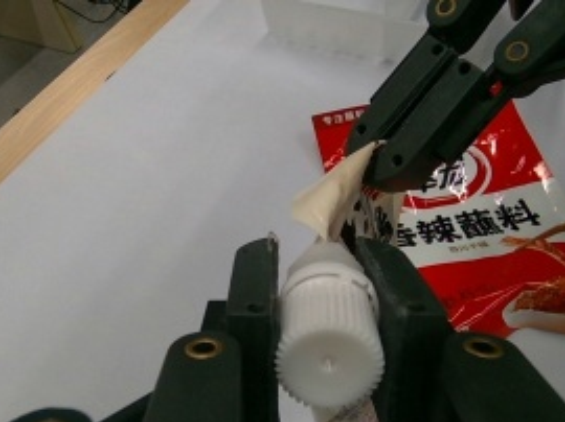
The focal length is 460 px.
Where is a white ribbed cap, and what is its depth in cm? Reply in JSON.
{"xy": [331, 360], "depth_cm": 8.1}
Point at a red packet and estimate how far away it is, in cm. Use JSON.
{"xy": [501, 245], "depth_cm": 29.6}
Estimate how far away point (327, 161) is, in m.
0.36
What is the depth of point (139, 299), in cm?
32.1
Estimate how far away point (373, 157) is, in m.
0.13
